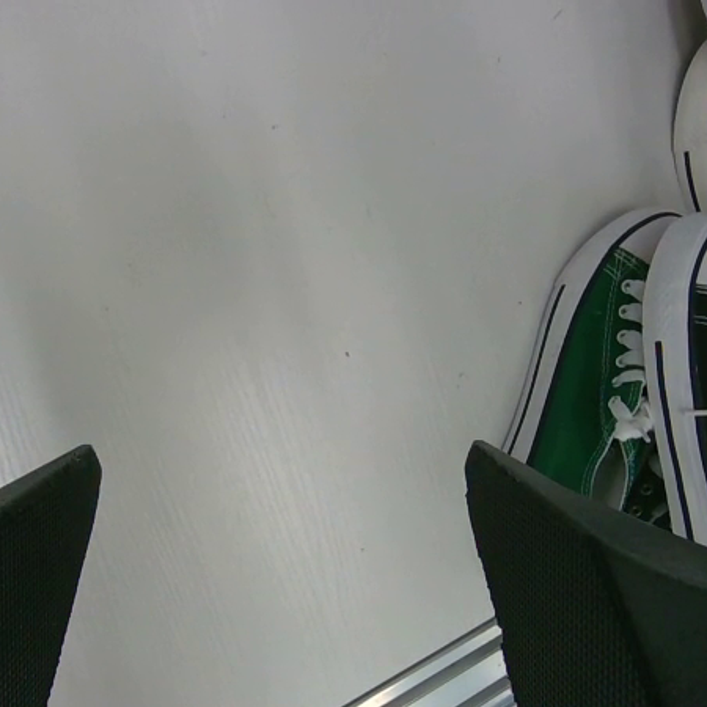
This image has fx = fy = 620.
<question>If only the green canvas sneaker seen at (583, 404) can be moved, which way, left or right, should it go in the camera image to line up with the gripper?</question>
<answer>Left</answer>
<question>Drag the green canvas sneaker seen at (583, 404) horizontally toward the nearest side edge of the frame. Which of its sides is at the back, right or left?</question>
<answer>Left</answer>
